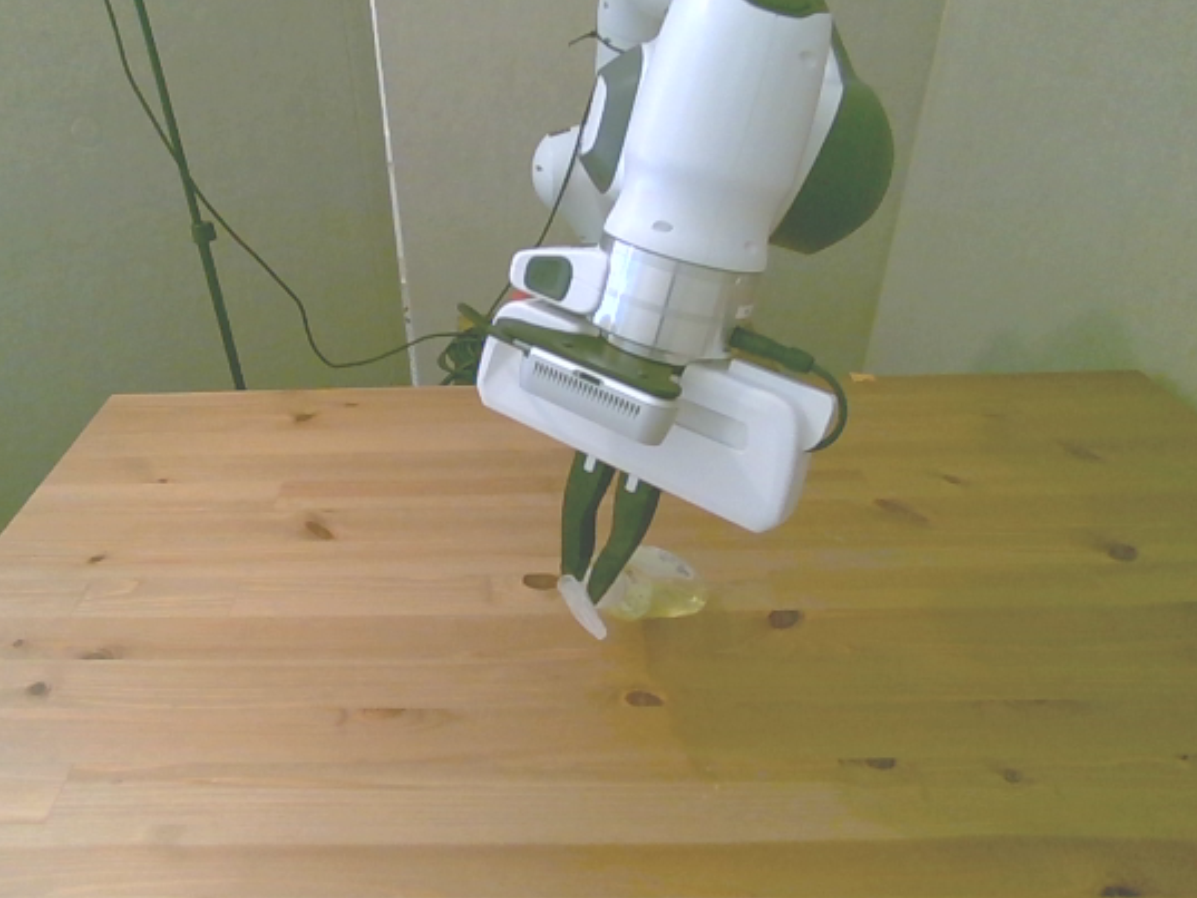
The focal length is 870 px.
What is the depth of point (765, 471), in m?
0.44
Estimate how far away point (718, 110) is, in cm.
39.6
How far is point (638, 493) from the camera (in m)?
0.50
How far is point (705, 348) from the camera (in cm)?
44.2
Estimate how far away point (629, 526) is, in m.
0.51
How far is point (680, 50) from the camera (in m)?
0.40
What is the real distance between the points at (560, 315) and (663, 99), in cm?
12.4
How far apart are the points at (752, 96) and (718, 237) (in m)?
0.06
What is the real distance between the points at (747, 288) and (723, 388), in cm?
5.1
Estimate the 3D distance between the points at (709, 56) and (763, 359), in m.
0.15
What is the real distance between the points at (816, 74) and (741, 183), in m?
0.06
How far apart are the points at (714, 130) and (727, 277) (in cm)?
6.9
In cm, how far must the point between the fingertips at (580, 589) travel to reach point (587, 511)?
5.8
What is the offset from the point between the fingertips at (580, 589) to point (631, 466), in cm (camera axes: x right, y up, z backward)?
2.3, 7.8, 6.0
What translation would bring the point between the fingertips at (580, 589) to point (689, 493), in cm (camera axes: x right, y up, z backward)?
5.2, 6.4, 7.7
